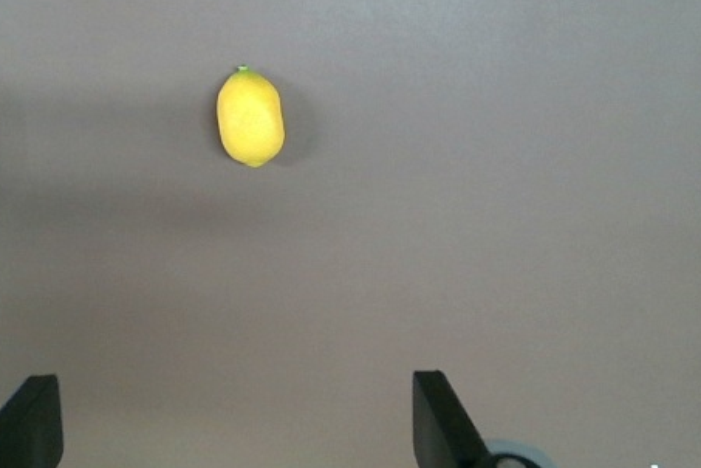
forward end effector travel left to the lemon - 0.380 m
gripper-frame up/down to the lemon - 0.066 m up
